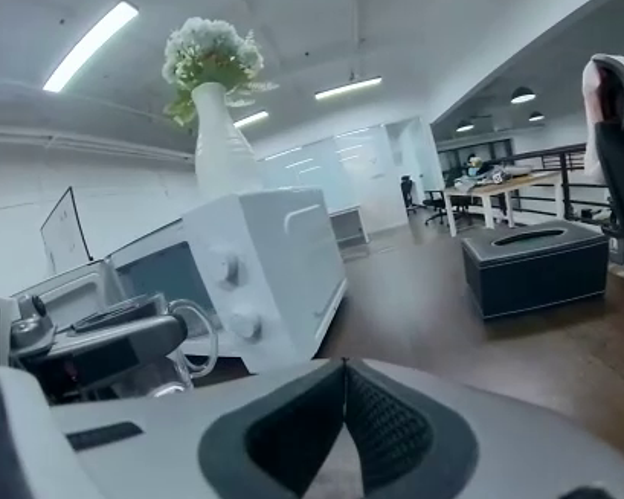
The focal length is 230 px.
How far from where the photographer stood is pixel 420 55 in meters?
3.444

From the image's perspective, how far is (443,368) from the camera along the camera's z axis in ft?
0.742

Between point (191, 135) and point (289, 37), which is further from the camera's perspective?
point (191, 135)

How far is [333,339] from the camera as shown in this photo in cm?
36.6

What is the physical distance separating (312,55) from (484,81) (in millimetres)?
2934

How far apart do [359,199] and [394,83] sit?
9.080 ft

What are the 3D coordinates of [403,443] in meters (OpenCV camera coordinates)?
(0.029, 0.066, 0.060)

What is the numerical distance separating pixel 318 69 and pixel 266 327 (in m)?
5.035

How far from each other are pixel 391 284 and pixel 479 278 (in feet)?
0.808

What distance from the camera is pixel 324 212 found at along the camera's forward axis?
499mm

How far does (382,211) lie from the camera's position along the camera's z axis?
4964 mm

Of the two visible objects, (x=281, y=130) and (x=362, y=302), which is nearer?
(x=362, y=302)

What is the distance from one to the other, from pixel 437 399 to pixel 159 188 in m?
5.065

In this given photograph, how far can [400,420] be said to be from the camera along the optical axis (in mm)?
64

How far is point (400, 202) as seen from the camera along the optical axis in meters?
4.889

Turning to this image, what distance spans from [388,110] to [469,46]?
2377 millimetres

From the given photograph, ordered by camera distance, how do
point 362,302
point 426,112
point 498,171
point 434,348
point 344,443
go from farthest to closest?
point 426,112, point 498,171, point 362,302, point 434,348, point 344,443

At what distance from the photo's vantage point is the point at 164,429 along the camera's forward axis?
5.0 centimetres

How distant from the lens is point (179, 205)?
4405 millimetres

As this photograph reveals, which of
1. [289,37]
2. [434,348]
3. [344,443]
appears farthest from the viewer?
[289,37]

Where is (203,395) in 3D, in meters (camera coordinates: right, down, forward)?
(-0.039, 0.051, 0.071)

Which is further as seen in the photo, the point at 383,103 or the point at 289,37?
the point at 383,103

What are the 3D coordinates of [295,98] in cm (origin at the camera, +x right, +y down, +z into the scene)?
(-45.7, -337.7, 464.4)
